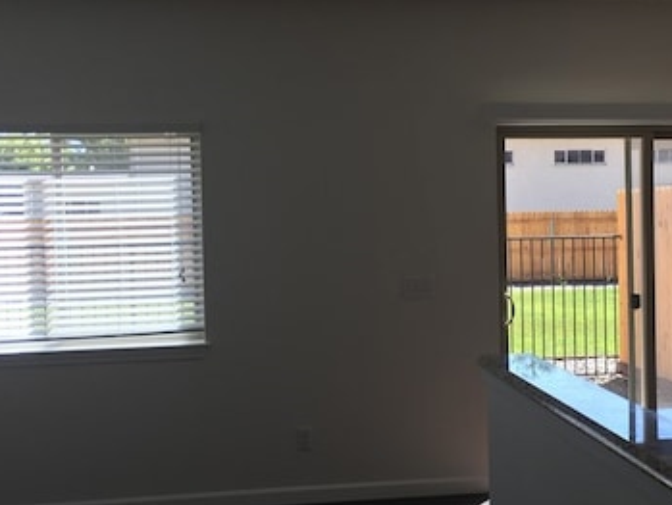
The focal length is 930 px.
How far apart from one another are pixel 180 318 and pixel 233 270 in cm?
38

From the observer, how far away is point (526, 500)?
7.96 feet

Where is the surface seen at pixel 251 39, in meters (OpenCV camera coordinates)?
(-0.43, -1.10, 4.85)

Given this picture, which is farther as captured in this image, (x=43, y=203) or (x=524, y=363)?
(x=43, y=203)

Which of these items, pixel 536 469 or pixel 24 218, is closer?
pixel 536 469

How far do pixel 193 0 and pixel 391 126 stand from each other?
47.0 inches

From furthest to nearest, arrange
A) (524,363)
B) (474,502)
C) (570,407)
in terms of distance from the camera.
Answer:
(474,502) → (524,363) → (570,407)

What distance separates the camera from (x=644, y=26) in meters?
4.98

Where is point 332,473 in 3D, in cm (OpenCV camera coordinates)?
(-1, 116, 493)

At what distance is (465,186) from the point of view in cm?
494

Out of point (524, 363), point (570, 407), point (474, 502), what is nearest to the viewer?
point (570, 407)

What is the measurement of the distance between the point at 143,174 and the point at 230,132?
1.61ft

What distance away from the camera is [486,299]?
498 centimetres

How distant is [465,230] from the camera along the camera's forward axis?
195 inches

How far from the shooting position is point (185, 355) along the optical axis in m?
4.86

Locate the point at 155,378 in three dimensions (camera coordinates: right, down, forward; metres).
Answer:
(-0.91, 0.64, 4.86)

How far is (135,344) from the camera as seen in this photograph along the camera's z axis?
488cm

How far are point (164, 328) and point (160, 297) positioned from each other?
0.53 feet

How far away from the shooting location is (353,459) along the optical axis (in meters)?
4.93

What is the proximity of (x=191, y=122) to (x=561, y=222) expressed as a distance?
2.07 meters

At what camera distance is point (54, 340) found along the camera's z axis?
4885 millimetres

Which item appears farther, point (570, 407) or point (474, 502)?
point (474, 502)

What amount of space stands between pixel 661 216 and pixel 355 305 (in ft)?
6.02
